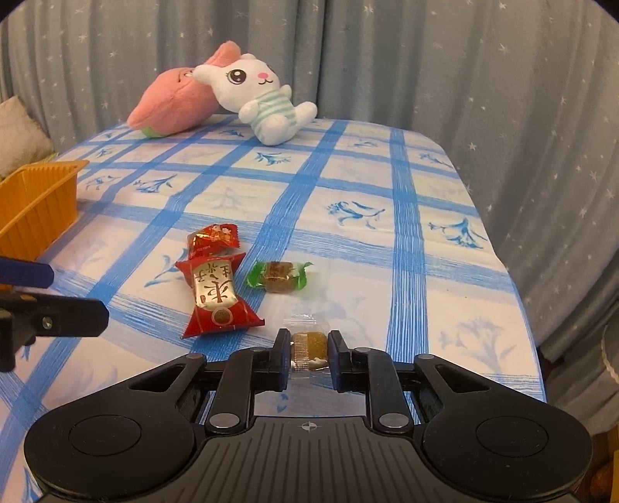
Question: Depth order question: does the large red packet located at (x=218, y=296) come after the small red candy located at (x=212, y=240) going away from the camera?
Answer: No

Question: Does the camera see the green-wrapped candy located at (x=279, y=276) at a greater distance than the point at (x=437, y=354)?
Answer: Yes

Question: depth from camera for the point at (x=491, y=80)
In inches, please. No need to be exact.
Answer: The point at (x=491, y=80) sits about 18 inches away.

Question: In the actual world, the green-wrapped candy located at (x=279, y=276) is how far from the large red packet located at (x=218, y=296) in inches? No need to be exact.
Answer: They're about 2 inches apart.

Question: Which object has the greater depth, the point at (x=84, y=237) or the point at (x=440, y=38)?
Answer: The point at (x=440, y=38) is further.

Question: The point at (x=452, y=64) closer than 10 inches to the lens?
Answer: No

Question: what is distance of the point at (x=165, y=171) to the camera
In inches, please. No need to be exact.
Answer: Somewhere near 14 inches.

Question: Compute the depth of the point at (x=143, y=283) in camera coordinates. In inches, please. No need to be exact.
Answer: It's 8 inches away.

